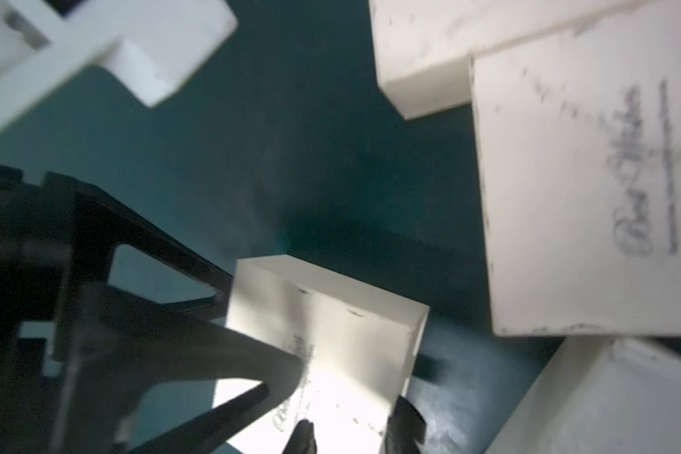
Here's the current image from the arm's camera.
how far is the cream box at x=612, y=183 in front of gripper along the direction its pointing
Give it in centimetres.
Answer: approx. 2.5 cm
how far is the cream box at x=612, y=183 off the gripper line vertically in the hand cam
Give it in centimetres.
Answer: up 6.8 cm
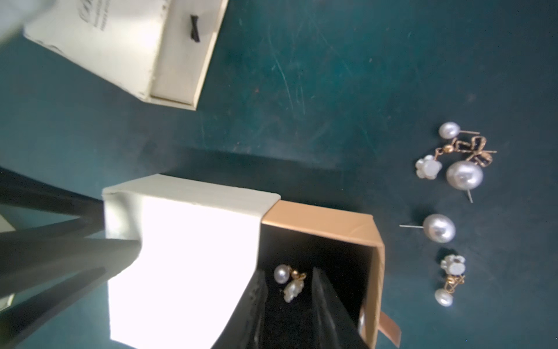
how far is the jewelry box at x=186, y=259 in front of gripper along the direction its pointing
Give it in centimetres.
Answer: approx. 1.0 cm
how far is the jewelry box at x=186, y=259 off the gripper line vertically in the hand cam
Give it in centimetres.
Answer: up 0.3 cm
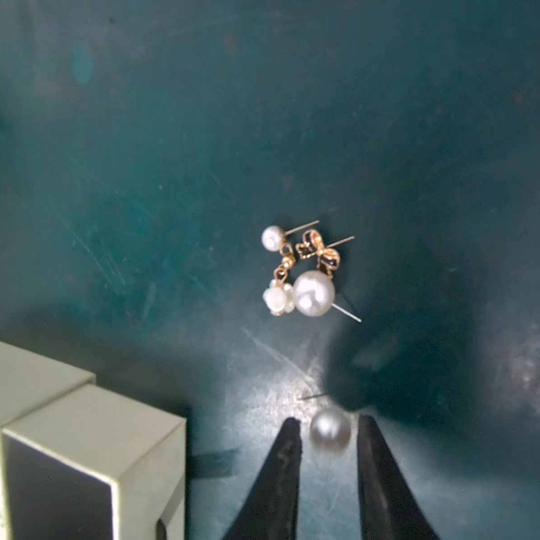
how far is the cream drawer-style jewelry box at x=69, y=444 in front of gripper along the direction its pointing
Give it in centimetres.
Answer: approx. 0.6 cm
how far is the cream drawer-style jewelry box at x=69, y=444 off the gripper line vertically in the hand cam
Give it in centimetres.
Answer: down 1.1 cm
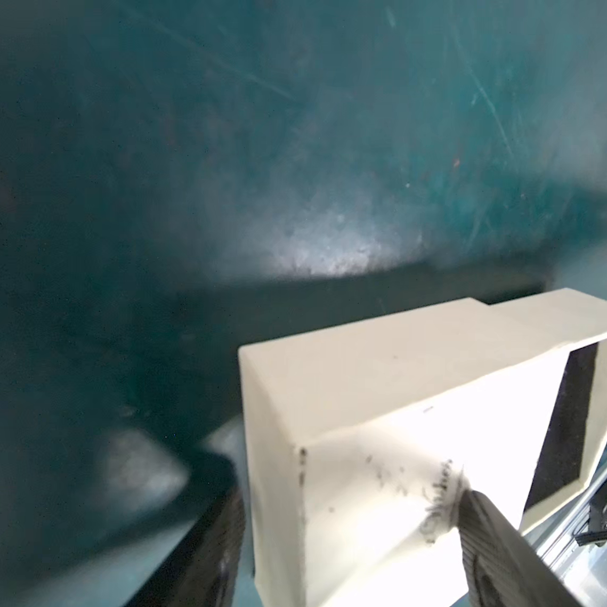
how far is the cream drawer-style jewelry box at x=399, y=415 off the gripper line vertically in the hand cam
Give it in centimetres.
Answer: up 3.6 cm
